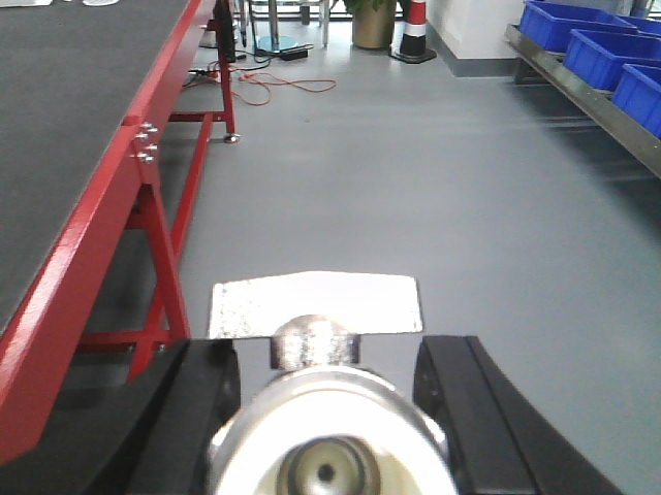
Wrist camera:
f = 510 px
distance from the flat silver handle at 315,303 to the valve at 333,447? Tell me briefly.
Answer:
Straight line: 0.04 m.
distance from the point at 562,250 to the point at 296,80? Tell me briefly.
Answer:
Straight line: 1.75 m.
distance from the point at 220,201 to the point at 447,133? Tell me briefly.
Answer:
Straight line: 1.18 m.
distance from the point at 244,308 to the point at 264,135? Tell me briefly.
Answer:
Straight line: 2.38 m.
